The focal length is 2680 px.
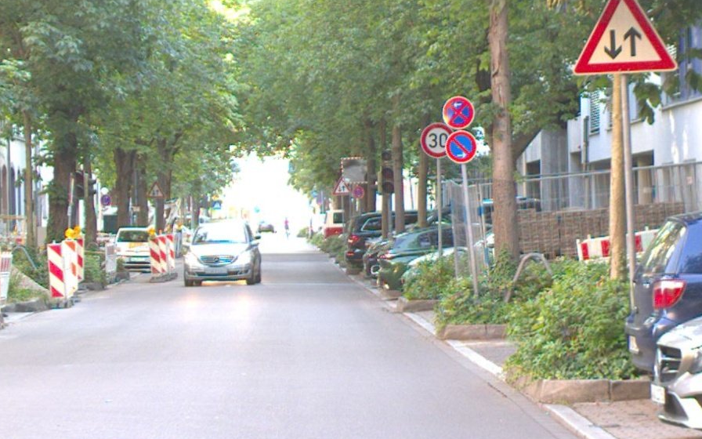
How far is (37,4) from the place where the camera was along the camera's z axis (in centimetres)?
5895

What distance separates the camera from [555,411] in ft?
68.1

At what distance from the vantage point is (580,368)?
854 inches

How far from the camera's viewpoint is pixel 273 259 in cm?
6757

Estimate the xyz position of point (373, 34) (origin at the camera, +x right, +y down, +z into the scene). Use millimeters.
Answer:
(458, -3717, 54504)

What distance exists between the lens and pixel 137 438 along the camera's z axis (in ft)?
57.4

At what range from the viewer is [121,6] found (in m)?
56.7

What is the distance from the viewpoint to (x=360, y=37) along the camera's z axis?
5410 centimetres

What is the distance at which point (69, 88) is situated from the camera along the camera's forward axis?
6112cm

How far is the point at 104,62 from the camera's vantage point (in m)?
56.6
